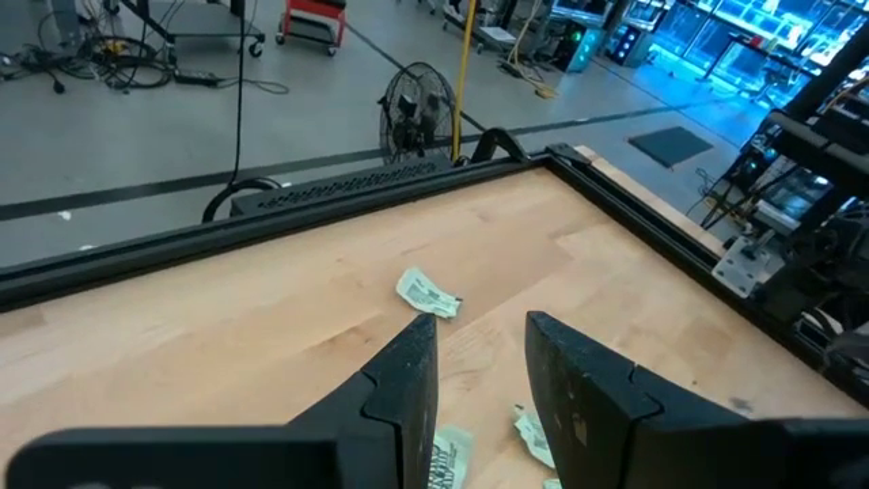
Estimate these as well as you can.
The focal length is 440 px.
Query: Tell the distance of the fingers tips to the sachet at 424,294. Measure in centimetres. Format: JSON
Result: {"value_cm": 28.9}
